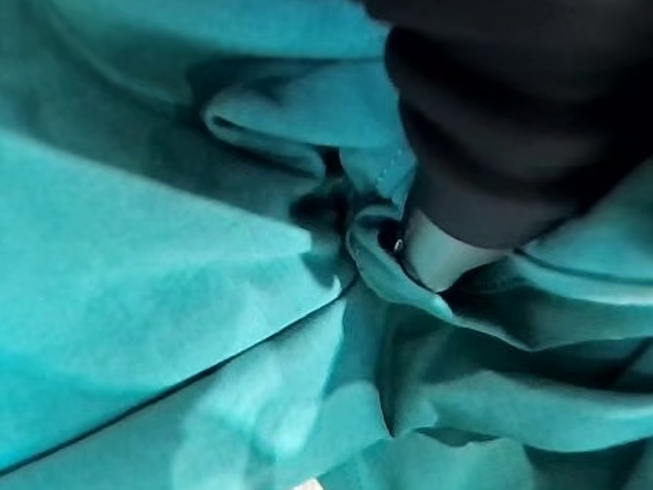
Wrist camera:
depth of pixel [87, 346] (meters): 0.081
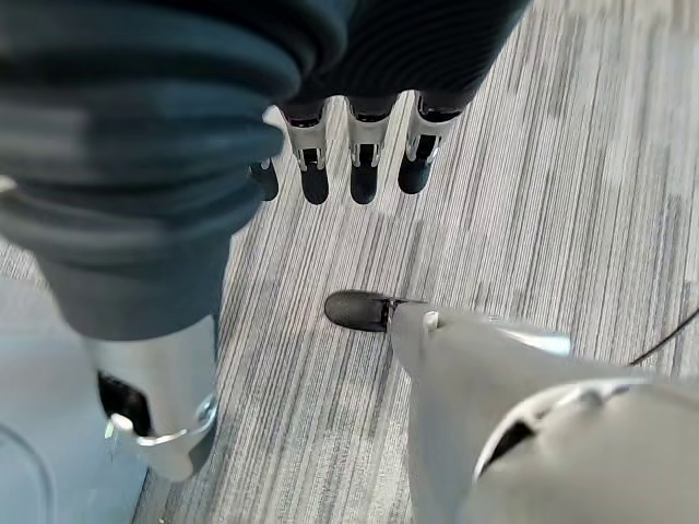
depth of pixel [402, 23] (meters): 0.069
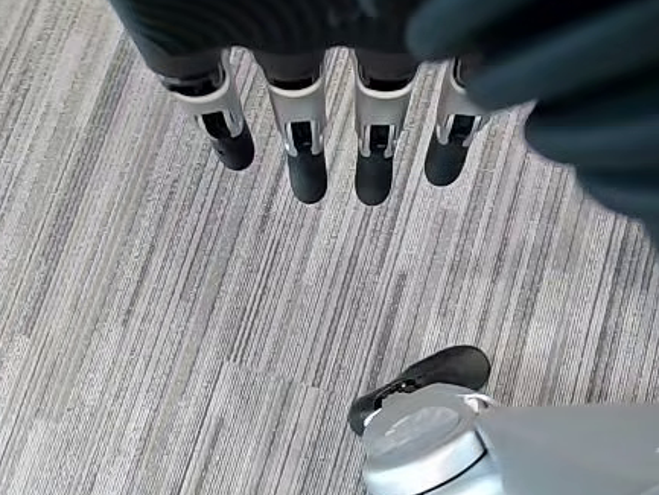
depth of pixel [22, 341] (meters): 0.599
